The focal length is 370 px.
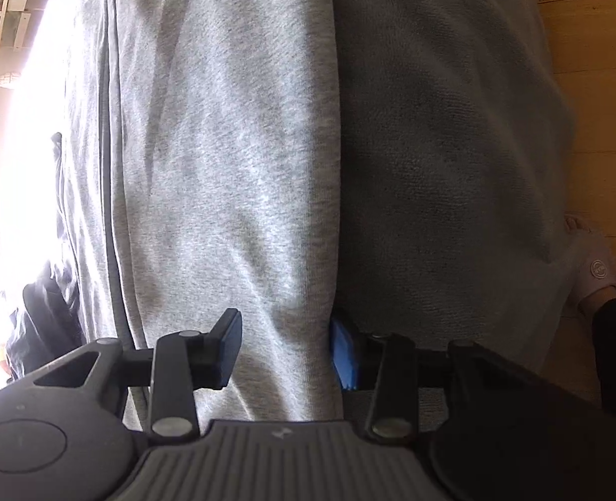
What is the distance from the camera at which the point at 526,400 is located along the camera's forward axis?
6.1cm

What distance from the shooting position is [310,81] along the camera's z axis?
0.117 m

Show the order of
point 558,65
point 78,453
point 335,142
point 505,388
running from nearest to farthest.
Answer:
1. point 78,453
2. point 505,388
3. point 335,142
4. point 558,65

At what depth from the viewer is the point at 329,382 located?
13.4cm

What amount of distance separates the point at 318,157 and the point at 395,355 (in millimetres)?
67

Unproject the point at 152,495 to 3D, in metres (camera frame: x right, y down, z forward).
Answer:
(-0.022, 0.035, 0.042)

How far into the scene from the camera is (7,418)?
4.7cm

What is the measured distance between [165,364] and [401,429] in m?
0.054

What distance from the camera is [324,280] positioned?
12.7 cm

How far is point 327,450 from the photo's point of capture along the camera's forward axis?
0.054m

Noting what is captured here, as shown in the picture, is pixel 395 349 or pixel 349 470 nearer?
pixel 349 470

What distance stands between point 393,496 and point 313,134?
105mm

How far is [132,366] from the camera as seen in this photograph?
85mm

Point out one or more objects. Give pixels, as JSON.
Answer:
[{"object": "floor", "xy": [615, 71]}]

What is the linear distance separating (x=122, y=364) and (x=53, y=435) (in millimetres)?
35

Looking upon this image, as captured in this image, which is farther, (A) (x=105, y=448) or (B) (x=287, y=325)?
(B) (x=287, y=325)

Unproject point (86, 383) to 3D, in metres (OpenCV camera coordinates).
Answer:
(-0.046, 0.028, 0.065)

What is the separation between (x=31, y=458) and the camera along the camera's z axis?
41 millimetres
